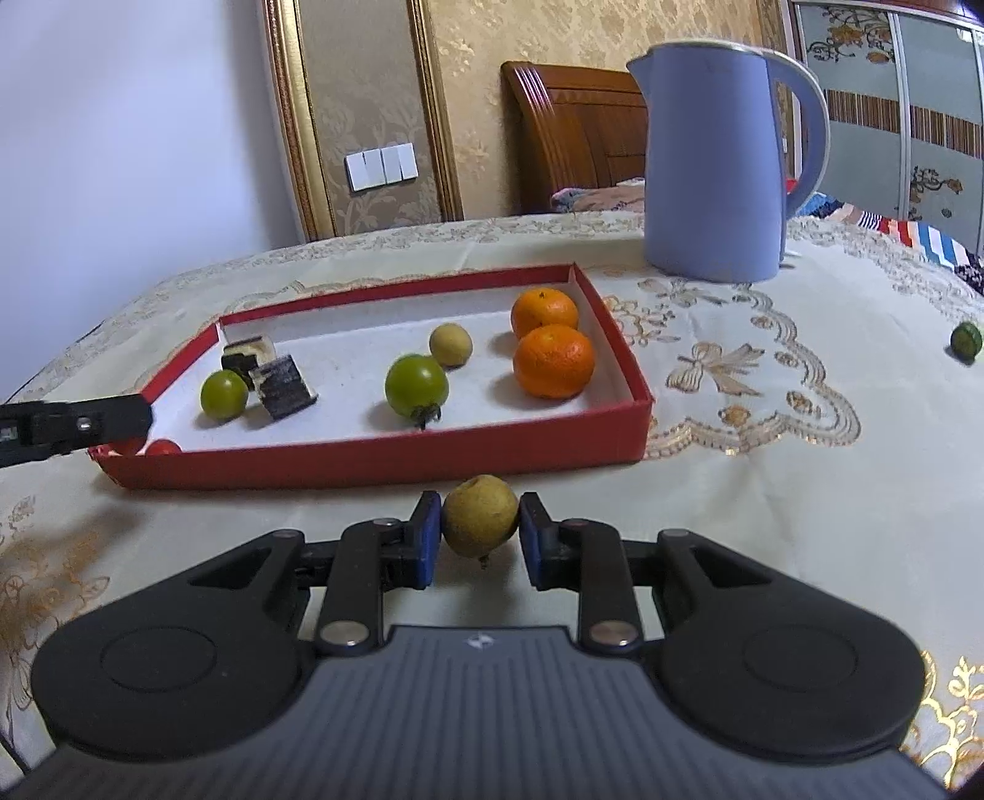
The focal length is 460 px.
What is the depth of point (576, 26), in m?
1.123
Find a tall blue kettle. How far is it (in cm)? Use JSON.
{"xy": [719, 207], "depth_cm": 34.6}
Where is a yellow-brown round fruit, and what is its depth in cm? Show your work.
Position in the image: (480, 515)
Endpoints: (456, 487), (501, 544)
Apparent span = √((501 − 456)² + (544 − 487)²) = 73 px
Physical span ≈ 2.2 cm
Distance = focal length × physical span / apparent span = 460 × 2.2 / 73 = 13.9 cm
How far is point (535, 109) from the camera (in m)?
1.083
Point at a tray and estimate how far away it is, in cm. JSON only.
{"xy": [343, 340], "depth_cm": 35.5}
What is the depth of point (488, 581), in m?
0.160
